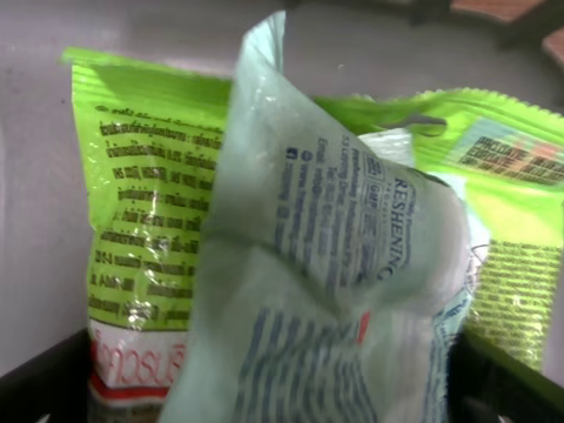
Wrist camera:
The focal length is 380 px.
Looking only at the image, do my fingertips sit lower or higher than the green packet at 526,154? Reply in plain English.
The fingertips are lower in the image.
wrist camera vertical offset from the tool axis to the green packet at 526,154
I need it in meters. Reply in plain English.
About 0.044 m up.
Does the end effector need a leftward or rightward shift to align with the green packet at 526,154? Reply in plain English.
For the green packet at 526,154, it's right.
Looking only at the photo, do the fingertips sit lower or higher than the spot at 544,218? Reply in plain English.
The fingertips are lower in the photo.
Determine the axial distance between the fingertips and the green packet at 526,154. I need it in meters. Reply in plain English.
The green packet at 526,154: 0.021 m.
